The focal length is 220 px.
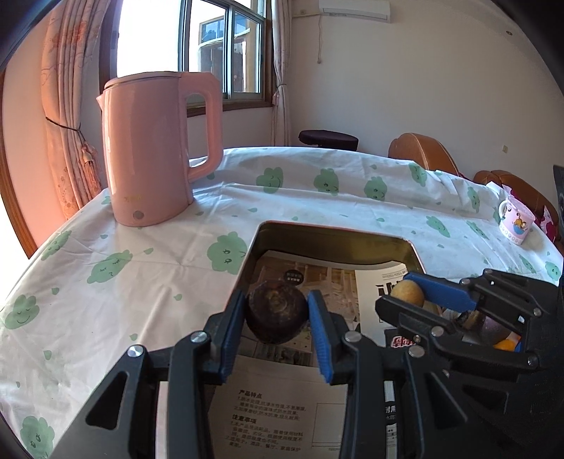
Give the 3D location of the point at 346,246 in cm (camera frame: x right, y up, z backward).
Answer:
(6.8, -0.4, -19.9)

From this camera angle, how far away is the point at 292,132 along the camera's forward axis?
2291 mm

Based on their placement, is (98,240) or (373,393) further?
(98,240)

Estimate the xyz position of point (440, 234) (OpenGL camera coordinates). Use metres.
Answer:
(0.264, 0.012, -0.272)

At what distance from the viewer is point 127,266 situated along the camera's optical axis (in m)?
0.201

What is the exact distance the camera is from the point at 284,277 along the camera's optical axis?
19.9cm

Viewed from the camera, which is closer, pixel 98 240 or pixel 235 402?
pixel 235 402

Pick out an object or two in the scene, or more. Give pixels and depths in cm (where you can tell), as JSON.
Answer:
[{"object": "dark brown round fruit", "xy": [275, 313], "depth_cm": 10.9}, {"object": "pink electric kettle", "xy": [152, 148], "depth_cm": 22.7}, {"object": "white tablecloth", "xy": [123, 300], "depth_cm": 16.4}, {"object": "small patterned mug", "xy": [516, 224]}, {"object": "open metal tin", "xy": [335, 244], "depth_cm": 20.0}]

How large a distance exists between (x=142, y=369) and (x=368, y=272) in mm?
206

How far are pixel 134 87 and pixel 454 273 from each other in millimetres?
459

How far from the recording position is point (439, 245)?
0.809 feet

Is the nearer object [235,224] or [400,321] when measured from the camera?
[400,321]

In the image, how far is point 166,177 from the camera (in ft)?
0.847

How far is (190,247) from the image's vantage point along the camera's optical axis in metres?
0.232

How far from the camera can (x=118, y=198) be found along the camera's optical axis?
241 mm

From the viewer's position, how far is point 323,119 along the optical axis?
211.1cm

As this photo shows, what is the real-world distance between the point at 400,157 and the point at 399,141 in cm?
16.7

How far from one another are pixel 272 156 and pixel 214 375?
353 millimetres
